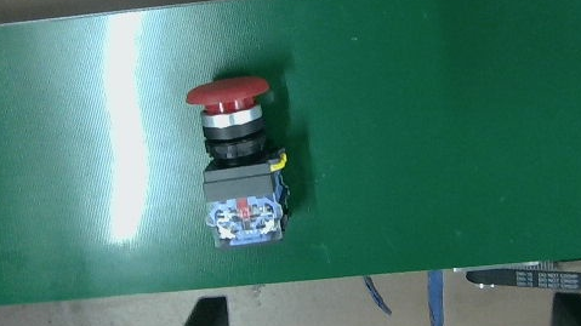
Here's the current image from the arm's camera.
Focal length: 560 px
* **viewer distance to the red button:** 25.6cm
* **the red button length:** 3.7cm
